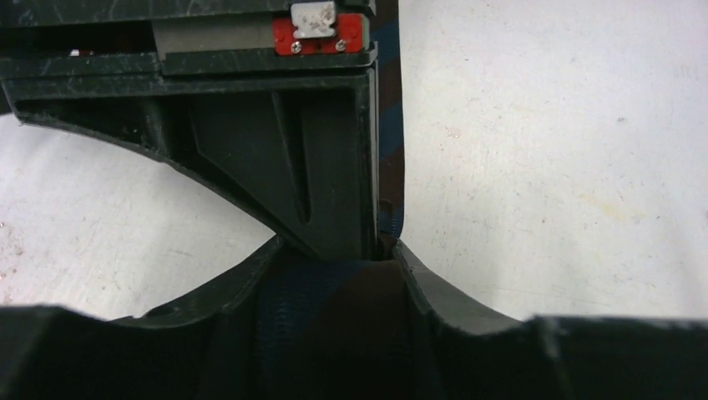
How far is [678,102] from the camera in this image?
0.608ft

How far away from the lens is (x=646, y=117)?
0.182 meters

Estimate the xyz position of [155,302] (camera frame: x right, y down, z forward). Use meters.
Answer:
(-0.079, 0.040, 0.144)

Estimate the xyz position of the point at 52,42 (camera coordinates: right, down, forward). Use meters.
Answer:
(-0.076, -0.041, 0.090)

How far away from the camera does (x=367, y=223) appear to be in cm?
11.3

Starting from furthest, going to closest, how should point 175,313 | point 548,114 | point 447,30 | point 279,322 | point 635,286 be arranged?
point 447,30, point 548,114, point 635,286, point 279,322, point 175,313

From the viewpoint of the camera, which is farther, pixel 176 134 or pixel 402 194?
pixel 402 194

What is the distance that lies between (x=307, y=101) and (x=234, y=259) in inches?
3.29

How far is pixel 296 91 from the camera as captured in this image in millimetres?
96

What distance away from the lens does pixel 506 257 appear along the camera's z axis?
0.154m

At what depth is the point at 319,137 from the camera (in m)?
0.102

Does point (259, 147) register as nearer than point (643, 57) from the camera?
Yes

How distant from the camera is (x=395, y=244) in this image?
0.133m

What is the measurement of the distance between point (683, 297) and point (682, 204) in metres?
0.044

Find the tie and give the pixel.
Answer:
(389, 124)

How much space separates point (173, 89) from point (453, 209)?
0.393 feet

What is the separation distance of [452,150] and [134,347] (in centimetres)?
15.5

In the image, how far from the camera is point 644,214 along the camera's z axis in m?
0.162
